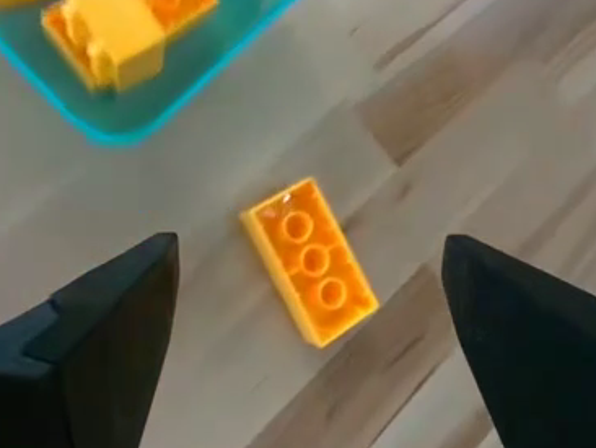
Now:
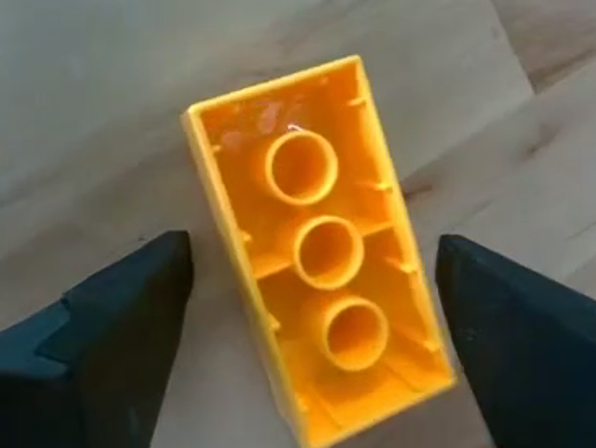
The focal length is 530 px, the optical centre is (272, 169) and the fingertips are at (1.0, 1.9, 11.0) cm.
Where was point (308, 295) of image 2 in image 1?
[310, 280]
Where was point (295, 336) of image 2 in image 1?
[307, 298]
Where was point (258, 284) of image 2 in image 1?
[289, 279]
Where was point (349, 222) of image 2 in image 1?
[320, 246]
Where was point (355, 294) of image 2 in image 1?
[329, 276]
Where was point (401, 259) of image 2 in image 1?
[346, 258]
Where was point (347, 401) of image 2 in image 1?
[332, 324]
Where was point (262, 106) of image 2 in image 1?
[277, 205]
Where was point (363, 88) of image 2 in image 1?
[316, 190]
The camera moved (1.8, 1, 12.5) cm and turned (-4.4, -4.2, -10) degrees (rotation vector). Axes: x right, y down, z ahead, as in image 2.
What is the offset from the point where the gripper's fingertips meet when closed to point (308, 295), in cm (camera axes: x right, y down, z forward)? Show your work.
In image 1: (310, 280)
Lens distortion: small
Without the rotation = (310, 280) rotated by (4.4, 4.2, 10) degrees = (332, 247)
Disparity in y = 247 - 295 = -48 px
Pixels from centre = 247 - 169 = 78 px
Depth = (focal length × move down - pixels from centre × move ahead) / disparity = (530 × 1 - 78 × 12.5) / (-48) = (530 - 975) / (-48) = -445 / (-48) = 9.3 cm
Right of the camera = (x - centre x) × depth / focal length = (308 - 272) × 9.3 / 530 = 0.6 cm
Down from the camera = (y - centre y) × depth / focal length = (295 - 169) × 9.3 / 530 = 2.2 cm
Offset = (right, down, depth) - fingertips = (0.6, 2.2, 9.3) - (1.0, 1.9, 11.0) = (-0.4, 0.3, -1.7) cm
Between the fingers? yes
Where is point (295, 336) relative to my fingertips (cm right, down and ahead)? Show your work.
In image 1: (307, 298)
Lens distortion: small
Without the rotation = (307, 298) rotated by (4.4, 4.2, 10) degrees = (326, 264)
Disparity in y = 264 - 336 = -72 px
Pixels from centre = 264 - 169 = 95 px
Depth = (focal length × move down - pixels from centre × move ahead) / disparity = (530 × 1 - 95 × 12.5) / (-72) = (530 - 1187.5) / (-72) = -657.5 / (-72) = 9.1 cm
Right of the camera = (x - centre x) × depth / focal length = (295 - 272) × 9.1 / 530 = 0.4 cm
Down from the camera = (y - centre y) × depth / focal length = (336 - 169) × 9.1 / 530 = 2.9 cm
Offset = (right, down, depth) - fingertips = (0.4, 2.9, 9.1) - (1.0, 1.9, 11.0) = (-0.6, 1.0, -1.9) cm
Between the fingers? yes
